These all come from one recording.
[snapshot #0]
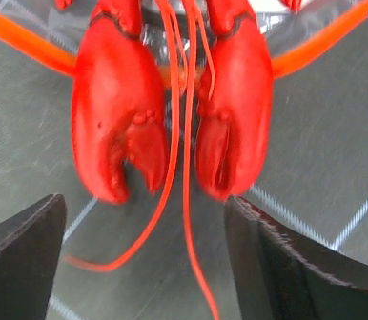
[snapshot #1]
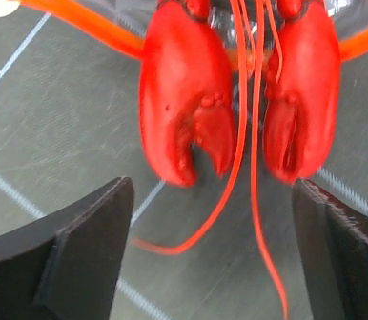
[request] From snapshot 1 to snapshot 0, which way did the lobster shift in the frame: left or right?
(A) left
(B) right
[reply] A
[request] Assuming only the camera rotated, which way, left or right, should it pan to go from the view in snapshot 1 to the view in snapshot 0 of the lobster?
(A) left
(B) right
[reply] B
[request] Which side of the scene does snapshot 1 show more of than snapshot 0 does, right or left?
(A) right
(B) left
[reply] B
